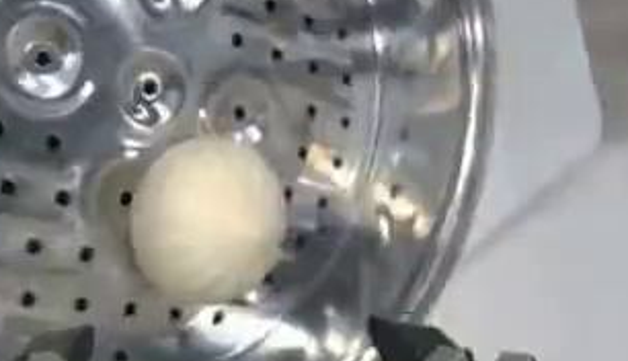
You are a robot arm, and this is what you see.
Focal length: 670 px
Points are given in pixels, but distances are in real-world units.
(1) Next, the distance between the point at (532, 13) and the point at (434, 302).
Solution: 47.5 cm
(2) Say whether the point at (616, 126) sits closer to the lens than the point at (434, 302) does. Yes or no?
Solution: no
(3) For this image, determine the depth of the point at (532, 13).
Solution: 70.7 cm
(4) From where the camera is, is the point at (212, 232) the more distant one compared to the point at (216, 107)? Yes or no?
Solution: no
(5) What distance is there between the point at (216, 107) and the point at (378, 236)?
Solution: 10.1 cm
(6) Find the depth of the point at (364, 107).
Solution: 38.3 cm
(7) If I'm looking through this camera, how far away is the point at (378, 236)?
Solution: 33.8 cm
